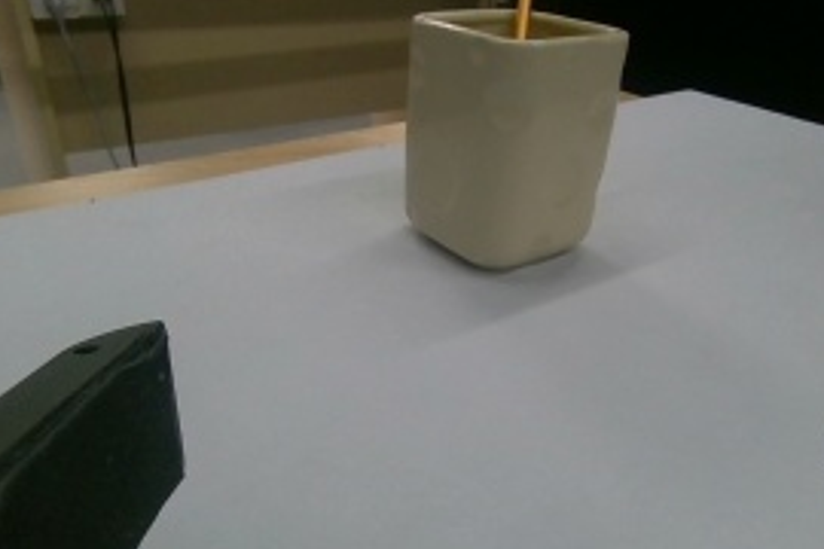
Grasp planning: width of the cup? 9.9 cm
